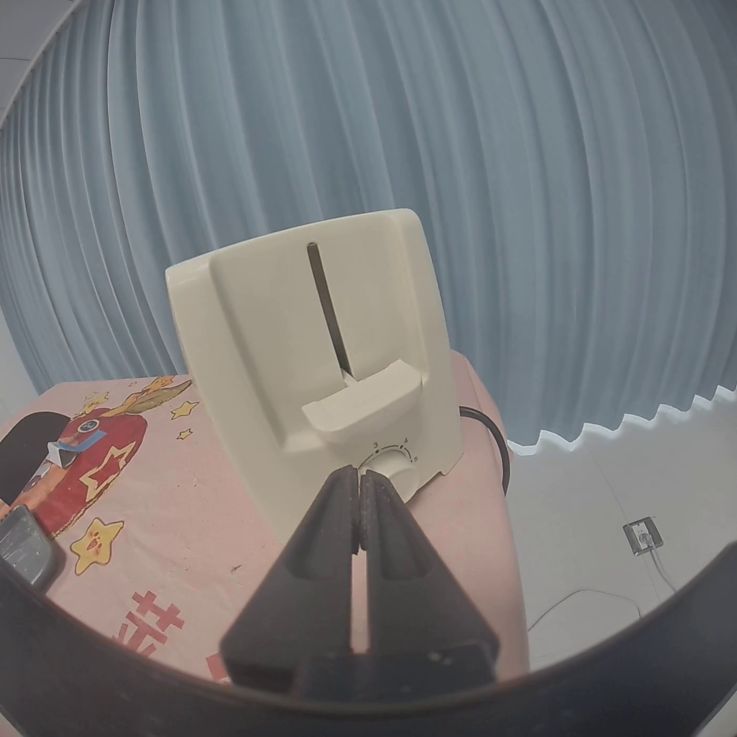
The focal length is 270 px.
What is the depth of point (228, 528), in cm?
15.1
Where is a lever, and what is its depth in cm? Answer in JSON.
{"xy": [363, 404], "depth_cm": 10.6}
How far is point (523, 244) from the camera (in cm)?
70.3
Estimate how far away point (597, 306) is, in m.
0.700
